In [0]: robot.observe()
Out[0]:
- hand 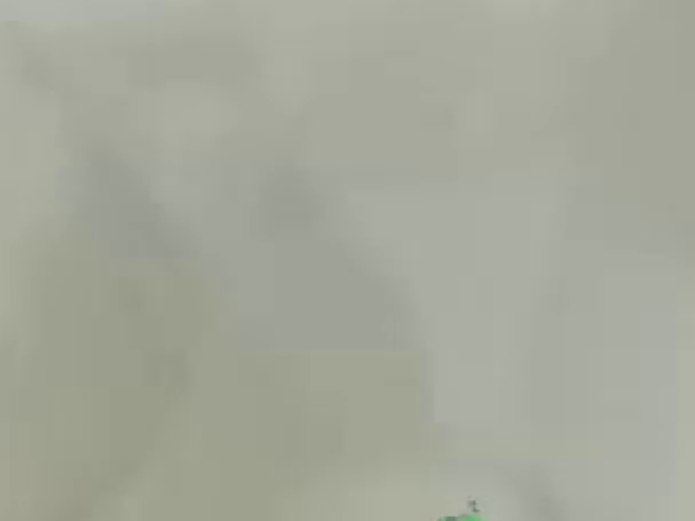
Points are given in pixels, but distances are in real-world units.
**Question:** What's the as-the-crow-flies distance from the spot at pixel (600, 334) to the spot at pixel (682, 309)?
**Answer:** Roughly 1.2 inches.

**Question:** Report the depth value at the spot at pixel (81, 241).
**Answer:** Roughly 9.7 inches from the viewpoint.

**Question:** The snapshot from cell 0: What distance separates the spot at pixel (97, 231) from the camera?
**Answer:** It's roughly 9.7 inches from the lens.

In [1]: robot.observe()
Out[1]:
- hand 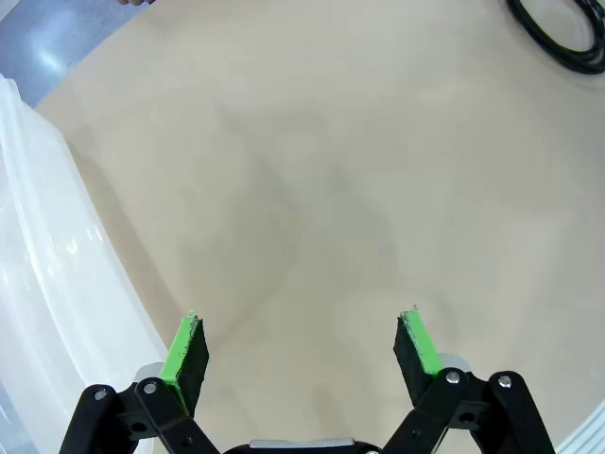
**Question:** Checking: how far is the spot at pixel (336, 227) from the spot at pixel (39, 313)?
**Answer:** Looks like 11.5 inches.

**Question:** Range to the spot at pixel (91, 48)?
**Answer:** Depth: 54.1 inches.

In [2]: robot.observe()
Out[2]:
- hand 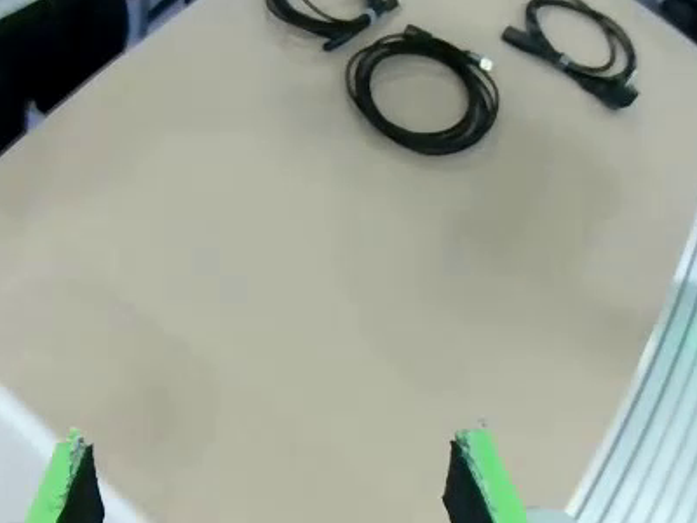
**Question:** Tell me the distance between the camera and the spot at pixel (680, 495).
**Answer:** 26.0 inches or so.

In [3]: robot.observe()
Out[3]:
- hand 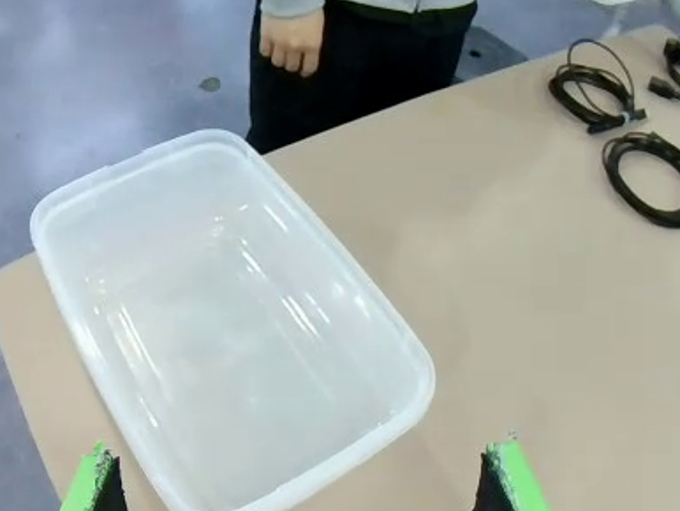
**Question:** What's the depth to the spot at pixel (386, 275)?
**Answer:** It's roughly 25.0 inches from the lens.

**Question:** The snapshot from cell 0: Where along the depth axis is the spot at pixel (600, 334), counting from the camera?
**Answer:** Maybe 9.9 inches.

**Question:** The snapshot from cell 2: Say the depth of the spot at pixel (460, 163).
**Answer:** It's roughly 24.3 inches from the lens.

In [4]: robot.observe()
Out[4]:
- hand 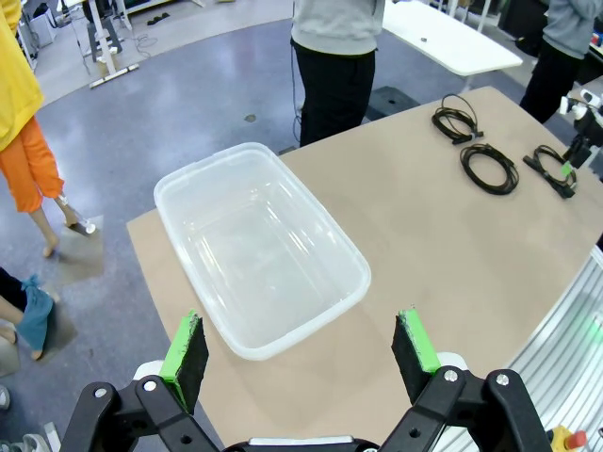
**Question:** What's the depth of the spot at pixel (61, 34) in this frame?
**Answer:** The spot at pixel (61, 34) sits about 135.4 inches away.

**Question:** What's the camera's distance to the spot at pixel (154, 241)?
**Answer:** Depth: 23.3 inches.

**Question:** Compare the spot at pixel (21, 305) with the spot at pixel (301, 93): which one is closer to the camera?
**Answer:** The spot at pixel (21, 305) is nearer.

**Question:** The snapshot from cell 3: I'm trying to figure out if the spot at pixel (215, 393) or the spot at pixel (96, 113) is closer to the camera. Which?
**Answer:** The spot at pixel (215, 393).

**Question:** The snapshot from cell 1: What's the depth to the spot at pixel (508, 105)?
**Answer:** The spot at pixel (508, 105) sits about 9.4 inches away.

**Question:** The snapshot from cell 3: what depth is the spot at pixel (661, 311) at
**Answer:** Roughly 25.1 inches from the viewpoint.

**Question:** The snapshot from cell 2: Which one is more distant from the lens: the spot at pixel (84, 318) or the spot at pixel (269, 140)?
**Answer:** the spot at pixel (269, 140)

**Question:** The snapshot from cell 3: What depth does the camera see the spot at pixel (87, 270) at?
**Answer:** It's about 22.5 inches away.

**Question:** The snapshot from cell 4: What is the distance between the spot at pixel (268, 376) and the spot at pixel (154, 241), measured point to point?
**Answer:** Around 12.5 inches.

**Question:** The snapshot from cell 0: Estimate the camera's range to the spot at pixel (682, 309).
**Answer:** About 10.0 inches.

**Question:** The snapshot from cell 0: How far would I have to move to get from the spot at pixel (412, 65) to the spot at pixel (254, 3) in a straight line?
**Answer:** 2.2 inches or so.

